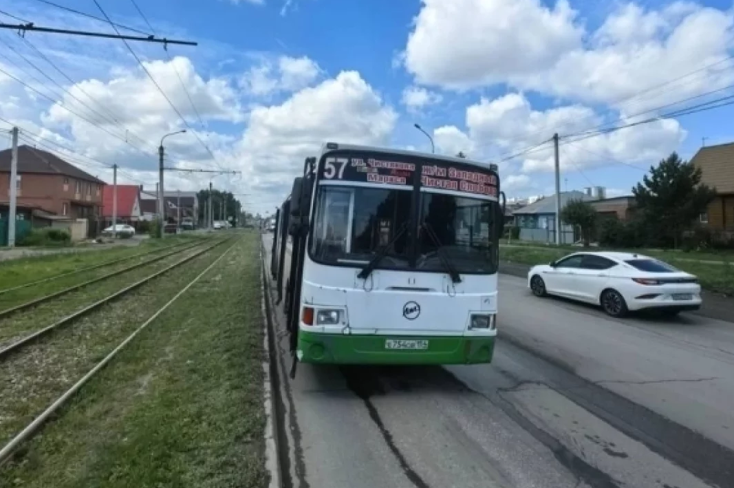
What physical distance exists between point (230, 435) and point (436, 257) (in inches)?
108

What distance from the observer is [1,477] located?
4.16 meters

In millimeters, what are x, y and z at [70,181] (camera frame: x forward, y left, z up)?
(59230, 31617, 6685)

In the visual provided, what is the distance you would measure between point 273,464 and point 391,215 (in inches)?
111

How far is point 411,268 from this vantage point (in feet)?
19.3

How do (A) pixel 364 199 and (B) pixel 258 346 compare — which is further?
(B) pixel 258 346

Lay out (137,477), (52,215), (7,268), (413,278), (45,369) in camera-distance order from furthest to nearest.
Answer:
1. (52,215)
2. (7,268)
3. (45,369)
4. (413,278)
5. (137,477)

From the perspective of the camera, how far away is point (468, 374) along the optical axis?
712cm

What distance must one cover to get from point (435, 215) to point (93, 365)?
16.4 feet

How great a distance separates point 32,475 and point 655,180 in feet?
123

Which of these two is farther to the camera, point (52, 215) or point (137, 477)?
point (52, 215)

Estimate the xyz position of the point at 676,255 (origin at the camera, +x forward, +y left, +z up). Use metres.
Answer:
(27.31, -15.46, -0.58)

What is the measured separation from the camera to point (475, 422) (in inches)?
211

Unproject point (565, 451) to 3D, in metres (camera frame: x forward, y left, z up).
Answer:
(4.67, -1.69, -1.76)

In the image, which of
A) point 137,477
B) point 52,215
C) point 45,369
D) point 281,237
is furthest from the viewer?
point 52,215

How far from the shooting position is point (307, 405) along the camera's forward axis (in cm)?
588

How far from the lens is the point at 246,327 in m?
9.42

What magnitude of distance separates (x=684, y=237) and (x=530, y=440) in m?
36.0

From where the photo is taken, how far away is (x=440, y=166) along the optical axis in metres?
6.13

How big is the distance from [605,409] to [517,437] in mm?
1435

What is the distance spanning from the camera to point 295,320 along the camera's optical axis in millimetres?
6477

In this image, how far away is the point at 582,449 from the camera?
15.5ft

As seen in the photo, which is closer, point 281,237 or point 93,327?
point 93,327
